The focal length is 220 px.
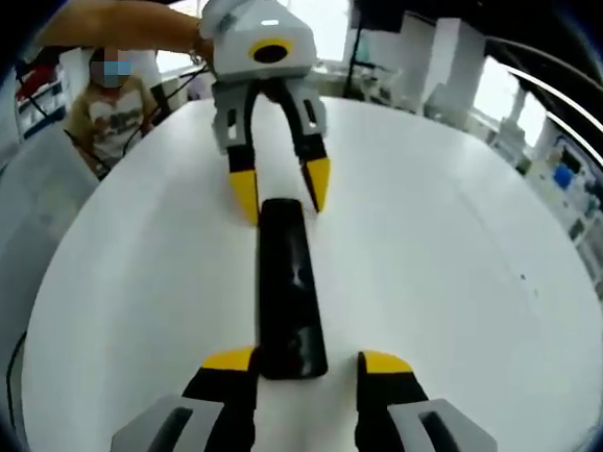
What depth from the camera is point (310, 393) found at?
4.13 inches

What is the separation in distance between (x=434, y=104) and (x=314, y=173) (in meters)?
2.383

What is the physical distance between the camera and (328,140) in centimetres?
35.2

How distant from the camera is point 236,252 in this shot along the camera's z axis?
17.6cm

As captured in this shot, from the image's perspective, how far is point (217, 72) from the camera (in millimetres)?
132

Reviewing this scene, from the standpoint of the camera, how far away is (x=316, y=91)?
17.2 centimetres

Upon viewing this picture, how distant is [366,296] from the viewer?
0.512 feet

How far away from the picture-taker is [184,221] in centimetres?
19.7

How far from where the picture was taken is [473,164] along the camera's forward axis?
0.412m

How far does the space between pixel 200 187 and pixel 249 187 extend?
9.3 cm

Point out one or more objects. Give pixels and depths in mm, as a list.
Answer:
- remote [286,286]: 142 mm

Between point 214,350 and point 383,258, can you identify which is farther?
point 383,258

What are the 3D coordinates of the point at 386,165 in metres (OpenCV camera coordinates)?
(0.128, -0.095, 0.310)

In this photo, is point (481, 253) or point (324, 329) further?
point (481, 253)

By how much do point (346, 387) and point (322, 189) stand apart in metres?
0.160

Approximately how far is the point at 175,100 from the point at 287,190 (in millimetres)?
3768

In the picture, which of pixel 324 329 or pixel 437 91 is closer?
pixel 324 329

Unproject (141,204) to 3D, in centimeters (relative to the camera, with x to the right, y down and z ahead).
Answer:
(-19.0, -3.0, 21.2)
